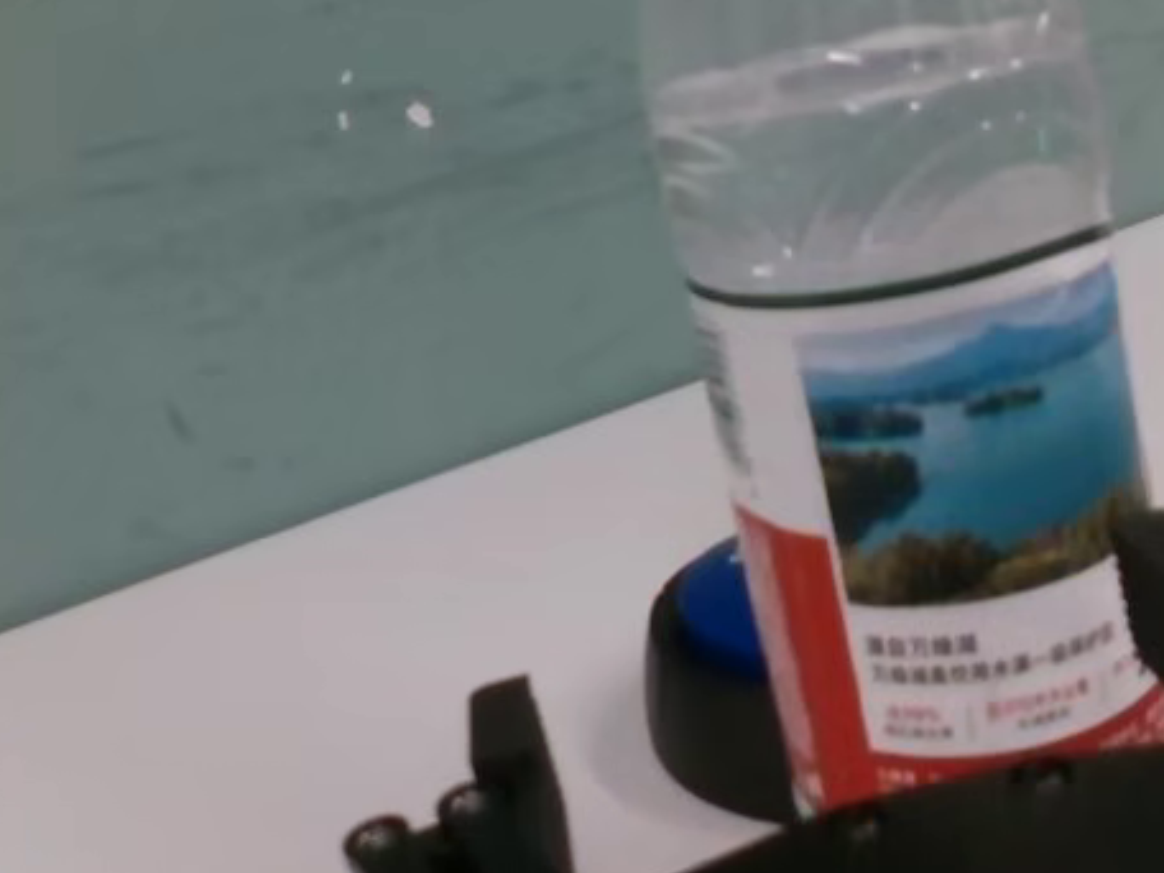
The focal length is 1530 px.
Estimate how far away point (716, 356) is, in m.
0.227
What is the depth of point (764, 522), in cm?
23.0
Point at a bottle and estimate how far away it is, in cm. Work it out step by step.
Position in the image: (881, 128)
Endpoints: (689, 280), (1107, 196)
Apparent size = √((1107 - 689)² + (280 - 196)²) = 426 px
Physical size ≈ 5.7 cm
Distance = focal length × physical size / apparent size = 1530 × 5.7 / 426 = 20.5 cm
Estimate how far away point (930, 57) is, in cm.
19.9
